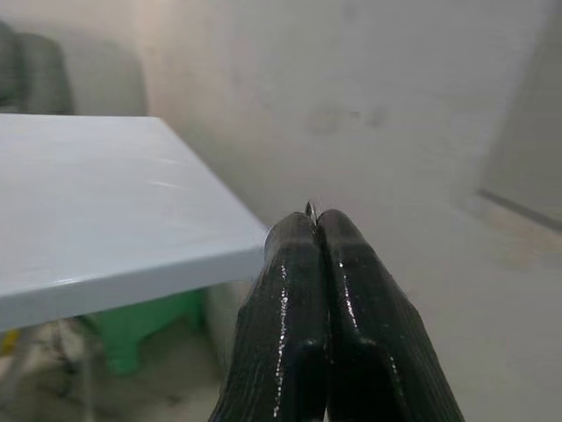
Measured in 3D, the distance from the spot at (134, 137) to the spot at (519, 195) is 0.769 metres.
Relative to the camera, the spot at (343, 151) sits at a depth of 0.420 metres.
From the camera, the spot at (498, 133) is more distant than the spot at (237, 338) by 0.189 metres.
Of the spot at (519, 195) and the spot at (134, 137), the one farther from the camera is the spot at (134, 137).
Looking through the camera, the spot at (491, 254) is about 0.264 metres away.
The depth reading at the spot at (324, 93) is 0.443 metres.
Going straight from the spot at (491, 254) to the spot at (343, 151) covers 0.203 metres.
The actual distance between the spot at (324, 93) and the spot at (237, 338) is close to 0.421 metres.
